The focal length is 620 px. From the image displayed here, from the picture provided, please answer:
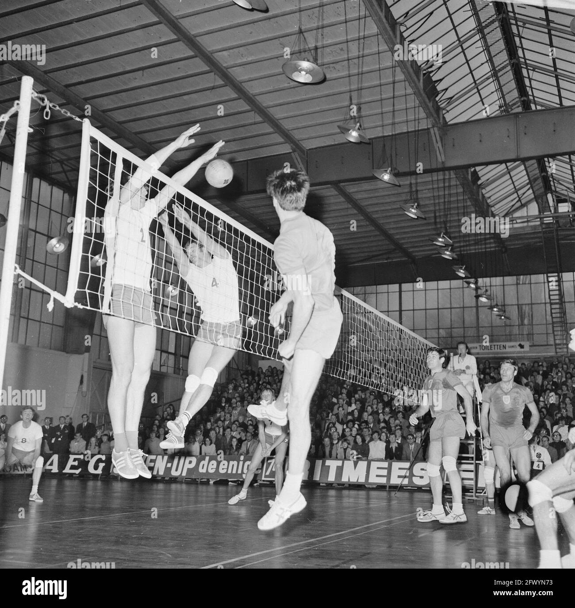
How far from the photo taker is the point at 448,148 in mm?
16344

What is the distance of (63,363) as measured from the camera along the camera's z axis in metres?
23.2

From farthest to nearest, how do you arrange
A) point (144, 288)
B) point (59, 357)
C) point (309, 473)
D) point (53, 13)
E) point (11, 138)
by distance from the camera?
point (59, 357) → point (11, 138) → point (309, 473) → point (53, 13) → point (144, 288)

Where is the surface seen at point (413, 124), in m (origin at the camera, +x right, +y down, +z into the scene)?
(3.36, -4.79, 16.66)

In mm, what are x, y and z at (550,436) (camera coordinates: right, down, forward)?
(6381, 3204, 15133)

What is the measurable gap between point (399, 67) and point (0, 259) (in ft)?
52.4

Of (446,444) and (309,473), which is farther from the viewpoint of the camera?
(309,473)

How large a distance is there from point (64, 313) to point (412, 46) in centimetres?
1607

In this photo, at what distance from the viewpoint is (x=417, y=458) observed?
1576 centimetres

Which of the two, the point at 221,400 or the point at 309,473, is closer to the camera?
the point at 309,473

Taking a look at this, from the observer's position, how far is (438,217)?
25.0 m

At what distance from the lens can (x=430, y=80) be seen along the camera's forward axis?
16219mm

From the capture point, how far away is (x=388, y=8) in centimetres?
1326

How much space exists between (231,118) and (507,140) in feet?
23.5

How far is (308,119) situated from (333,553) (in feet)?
44.7

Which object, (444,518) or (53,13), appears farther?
(53,13)

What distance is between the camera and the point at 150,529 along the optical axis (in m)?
6.48

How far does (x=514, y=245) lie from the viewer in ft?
103

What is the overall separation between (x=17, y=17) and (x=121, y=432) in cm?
1171

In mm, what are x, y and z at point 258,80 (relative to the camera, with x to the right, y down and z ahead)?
(-704, -5431, 15148)

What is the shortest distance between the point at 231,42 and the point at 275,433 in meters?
8.71

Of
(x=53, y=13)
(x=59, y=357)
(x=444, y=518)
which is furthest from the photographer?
(x=59, y=357)

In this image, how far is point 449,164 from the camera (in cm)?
1619
